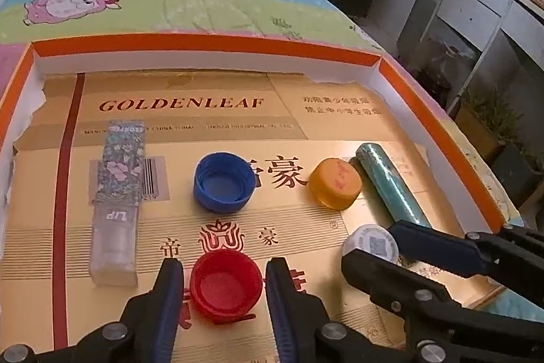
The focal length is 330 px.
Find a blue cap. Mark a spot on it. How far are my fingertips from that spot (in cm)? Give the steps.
Where the fingertips would meet: at (226, 268), depth ≈ 13.1 cm
Blue cap: at (224, 181), depth ≈ 16.9 cm
Forward = object depth - fingertip depth = 16.9 - 13.1 = 3.8 cm
Right of the fingertips ≈ -0.1 cm
Down from the fingertips ≈ -3.5 cm
Total distance = √(forward² + right² + down²) = √(3.8² + (-0.1)² + (-3.5)²) = 5.2 cm
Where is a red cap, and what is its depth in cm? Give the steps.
Location: (226, 286)
Edge pixels: (226, 248), (226, 323)
Apparent size = 323 - 248 = 75 px
Physical size ≈ 3.2 cm
Distance = focal length × physical size / apparent size = 330 × 3.2 / 75 = 14.1 cm
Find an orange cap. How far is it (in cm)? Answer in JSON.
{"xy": [335, 182], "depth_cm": 17.6}
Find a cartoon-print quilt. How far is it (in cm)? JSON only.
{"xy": [150, 3], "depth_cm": 34.0}
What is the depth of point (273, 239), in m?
0.163
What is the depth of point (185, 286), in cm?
14.0
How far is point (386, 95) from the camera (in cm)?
27.0
